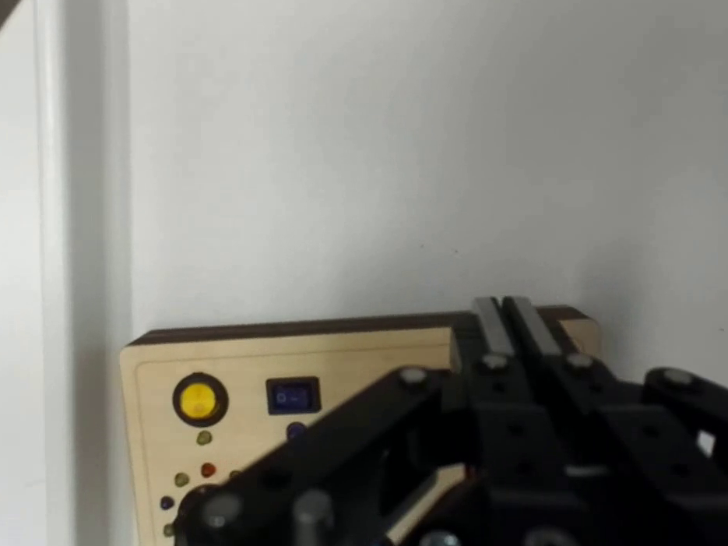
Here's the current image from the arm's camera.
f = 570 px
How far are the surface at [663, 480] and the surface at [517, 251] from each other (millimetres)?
Approximately 166 mm.
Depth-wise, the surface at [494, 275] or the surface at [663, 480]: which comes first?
The surface at [663, 480], I think.
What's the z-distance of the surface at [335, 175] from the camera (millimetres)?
That's 250 mm.
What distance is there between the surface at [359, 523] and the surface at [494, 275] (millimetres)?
Roughly 163 mm in a straight line.
